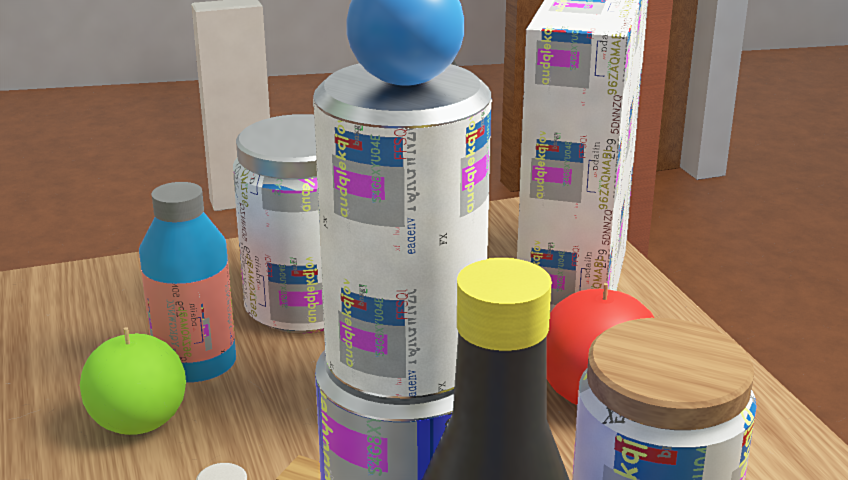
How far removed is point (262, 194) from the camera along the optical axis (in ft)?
2.38

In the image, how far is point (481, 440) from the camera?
376mm

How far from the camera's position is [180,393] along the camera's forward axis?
0.67 meters

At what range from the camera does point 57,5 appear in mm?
3787

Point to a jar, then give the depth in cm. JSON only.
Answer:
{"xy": [664, 404], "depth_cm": 49.3}

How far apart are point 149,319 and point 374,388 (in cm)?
30.7

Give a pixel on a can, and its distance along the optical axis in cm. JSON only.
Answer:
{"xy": [399, 224], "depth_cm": 41.5}

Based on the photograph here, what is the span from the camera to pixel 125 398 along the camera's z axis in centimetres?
64.3

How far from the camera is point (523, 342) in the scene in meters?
0.36

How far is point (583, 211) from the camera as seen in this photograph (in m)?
0.70

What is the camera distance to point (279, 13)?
3921 mm

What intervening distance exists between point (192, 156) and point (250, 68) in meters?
0.57

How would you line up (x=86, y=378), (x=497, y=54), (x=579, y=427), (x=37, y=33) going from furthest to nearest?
1. (x=497, y=54)
2. (x=37, y=33)
3. (x=86, y=378)
4. (x=579, y=427)

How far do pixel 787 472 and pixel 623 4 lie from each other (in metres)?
0.29

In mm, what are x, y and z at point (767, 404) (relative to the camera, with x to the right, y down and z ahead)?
(210, 101, 701)

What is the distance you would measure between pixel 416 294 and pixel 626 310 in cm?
27.1

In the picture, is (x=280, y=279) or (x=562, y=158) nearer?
(x=562, y=158)

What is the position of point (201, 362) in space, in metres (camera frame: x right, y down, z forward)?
(-0.139, 0.077, 0.718)

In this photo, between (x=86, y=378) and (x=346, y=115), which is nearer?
(x=346, y=115)
